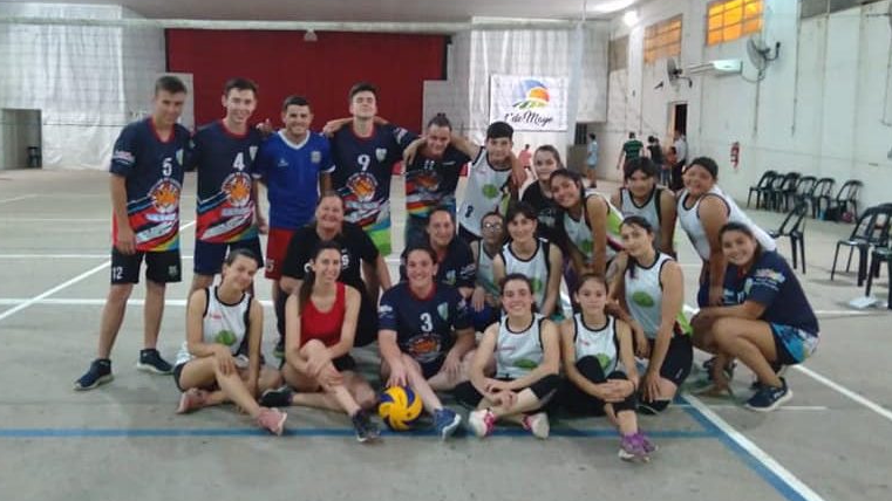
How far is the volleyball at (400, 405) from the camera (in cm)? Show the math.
Edges: (377, 408), (422, 408)
True span ≈ 20.4 cm
Span in pixels = 422 - 377 = 45 px
Focal length ≈ 730 px
Depth = focal length · true span / span in pixels = 730 · 20.4 / 45 = 330.9 cm
